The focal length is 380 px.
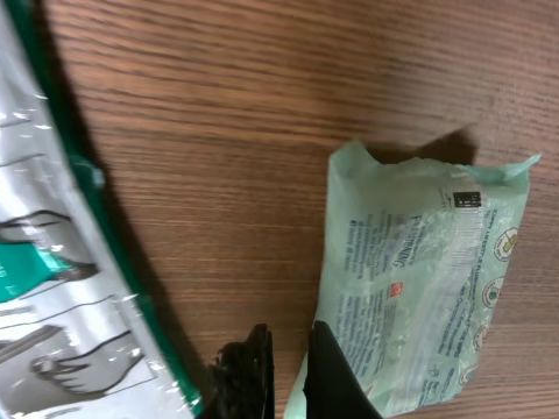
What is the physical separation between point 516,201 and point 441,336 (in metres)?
0.06

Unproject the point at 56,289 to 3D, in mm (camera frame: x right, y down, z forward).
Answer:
(-68, 24, 117)

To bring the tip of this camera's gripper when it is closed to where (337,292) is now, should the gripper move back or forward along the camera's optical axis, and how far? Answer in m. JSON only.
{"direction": "forward", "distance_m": 0.026}

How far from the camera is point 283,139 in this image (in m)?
0.13

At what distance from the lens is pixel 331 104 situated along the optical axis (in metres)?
0.12

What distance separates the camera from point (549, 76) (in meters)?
0.14

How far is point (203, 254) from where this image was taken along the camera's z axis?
0.14 m

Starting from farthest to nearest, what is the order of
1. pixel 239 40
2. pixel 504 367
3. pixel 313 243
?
pixel 504 367
pixel 313 243
pixel 239 40

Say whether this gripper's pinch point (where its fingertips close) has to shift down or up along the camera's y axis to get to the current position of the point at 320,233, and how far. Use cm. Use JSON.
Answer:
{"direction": "up", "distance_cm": 2.5}

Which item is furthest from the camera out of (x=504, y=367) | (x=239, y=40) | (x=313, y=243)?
(x=504, y=367)

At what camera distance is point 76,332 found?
123 mm

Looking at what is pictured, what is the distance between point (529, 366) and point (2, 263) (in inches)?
9.90

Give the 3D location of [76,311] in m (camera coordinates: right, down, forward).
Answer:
(-0.064, 0.032, 0.121)

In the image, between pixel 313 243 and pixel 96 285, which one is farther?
pixel 313 243

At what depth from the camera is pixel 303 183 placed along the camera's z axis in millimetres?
135

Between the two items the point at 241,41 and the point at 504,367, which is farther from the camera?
the point at 504,367

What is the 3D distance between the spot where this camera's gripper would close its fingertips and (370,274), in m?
0.04

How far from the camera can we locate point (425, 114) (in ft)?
0.44

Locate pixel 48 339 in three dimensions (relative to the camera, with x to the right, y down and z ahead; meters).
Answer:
(-0.073, 0.041, 0.122)

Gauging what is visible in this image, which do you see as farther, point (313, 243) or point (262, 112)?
point (313, 243)

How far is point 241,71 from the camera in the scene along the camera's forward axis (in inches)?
4.57

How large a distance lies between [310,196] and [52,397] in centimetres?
11.4

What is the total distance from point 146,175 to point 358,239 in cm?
7.0

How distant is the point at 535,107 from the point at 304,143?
0.09 metres

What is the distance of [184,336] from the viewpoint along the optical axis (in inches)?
5.95

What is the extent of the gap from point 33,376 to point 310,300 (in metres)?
0.10

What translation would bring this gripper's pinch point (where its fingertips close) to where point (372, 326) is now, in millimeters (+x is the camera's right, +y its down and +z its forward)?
(29, 6, 33)
